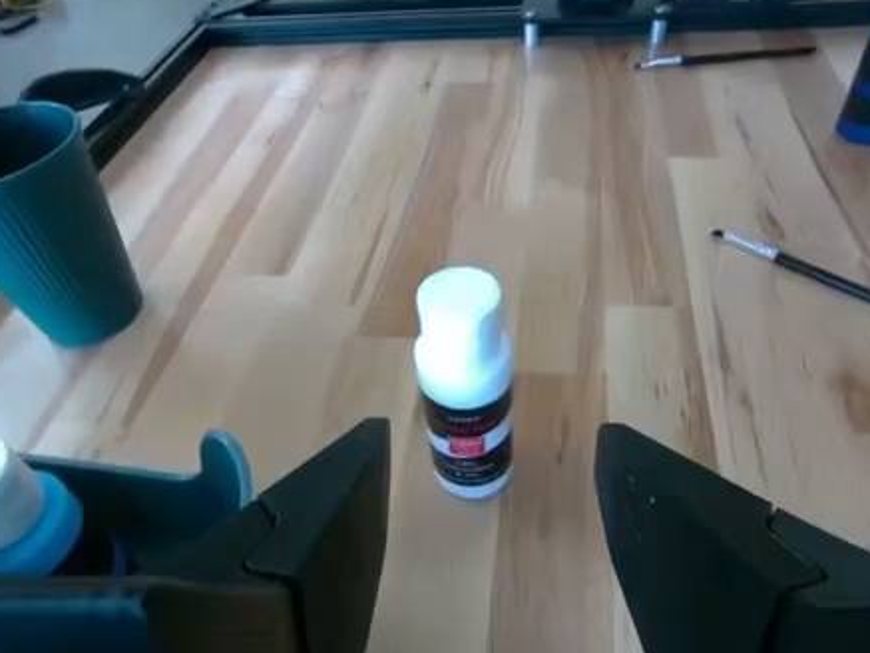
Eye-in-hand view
<question>Say someone nudges the teal cup straight toward the middle of the picture. Would it slide right or left? Answer in JSON.</question>
<answer>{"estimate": "right"}</answer>
<question>After rotating the image 360 degrees, is the teal cup on the left or right of the small white-capped paint bottle seen at [462, 351]? Answer in JSON.</question>
<answer>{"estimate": "left"}</answer>
<question>Sorting the teal cup and the small white-capped paint bottle seen at [462, 351] by pixel row counted from the top, largest first, which ends up first in the list: the small white-capped paint bottle seen at [462, 351] or the teal cup? Answer in JSON.</question>
<answer>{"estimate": "the small white-capped paint bottle"}</answer>
